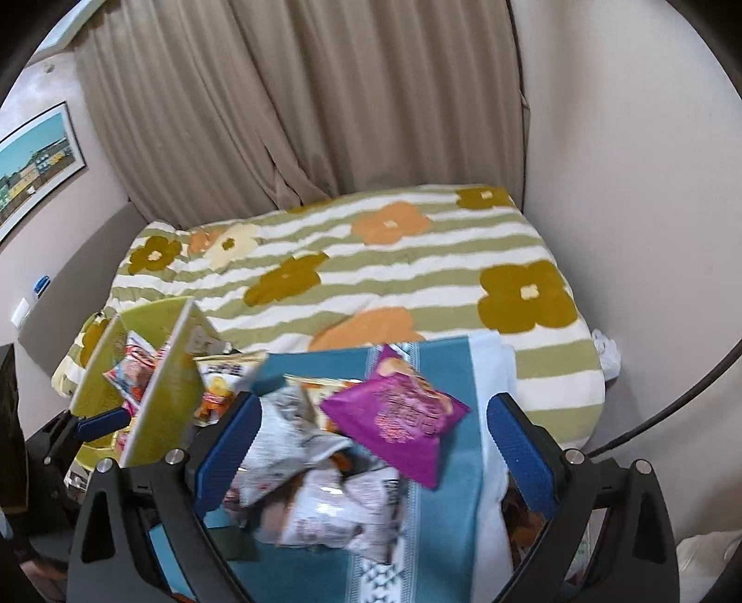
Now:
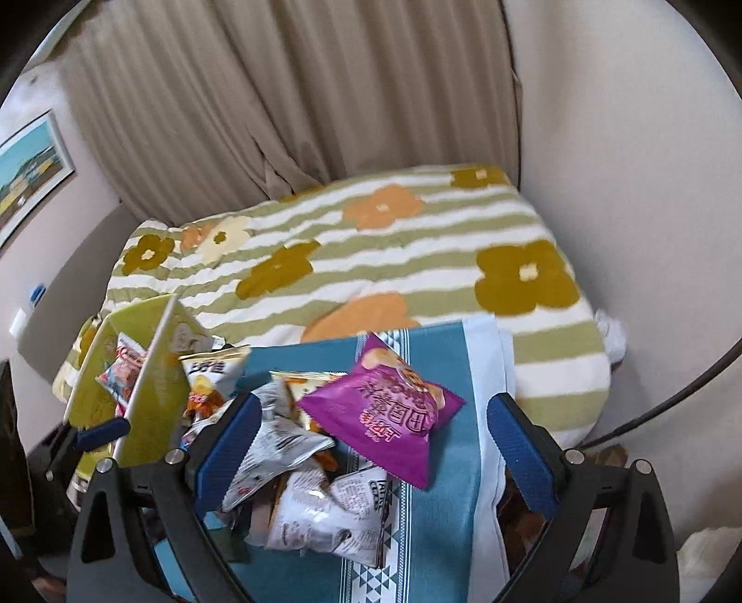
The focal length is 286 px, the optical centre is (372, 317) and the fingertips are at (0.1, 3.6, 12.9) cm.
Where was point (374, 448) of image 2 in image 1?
[388, 449]
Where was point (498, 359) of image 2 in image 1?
[501, 372]
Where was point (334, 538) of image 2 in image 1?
[349, 532]
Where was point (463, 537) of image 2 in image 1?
[466, 536]
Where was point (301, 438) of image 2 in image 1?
[320, 438]
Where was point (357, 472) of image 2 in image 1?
[369, 472]
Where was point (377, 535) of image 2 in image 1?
[387, 532]
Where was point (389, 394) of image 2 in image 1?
[404, 399]
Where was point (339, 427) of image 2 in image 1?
[357, 429]
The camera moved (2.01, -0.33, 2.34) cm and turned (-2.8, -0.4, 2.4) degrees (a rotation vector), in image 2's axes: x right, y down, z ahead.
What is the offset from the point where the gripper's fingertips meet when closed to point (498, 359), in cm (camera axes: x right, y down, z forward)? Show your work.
In image 1: (501, 372)
Lens distortion: small
Corrected for the turn = (501, 372) rotated by (2.8, 0.4, -2.4) degrees = (504, 352)
Parallax in y = 352 − 359 = -7 px, too small to triangulate
Estimated depth ≈ 29.7 cm
Right of the camera ≈ 14.2 cm
Down from the camera ≈ 4.7 cm
From the fingertips = (right, down, depth) − fingertips = (14.2, 4.7, 29.7) − (0.1, 3.6, 12.9) = (14.1, 1.1, 16.8) cm
Would closing now pinch that exact spot? no
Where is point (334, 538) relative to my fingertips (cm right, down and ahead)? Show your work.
In image 1: (349, 532)
Lens distortion: too large to triangulate
Estimated depth ≈ 18.8 cm
Right of the camera ≈ -3.2 cm
Down from the camera ≈ 18.8 cm
From the fingertips = (right, down, depth) − fingertips = (-3.2, 18.8, 18.8) − (0.1, 3.6, 12.9) = (-3.3, 15.2, 5.9) cm
Would closing now pinch that exact spot? no
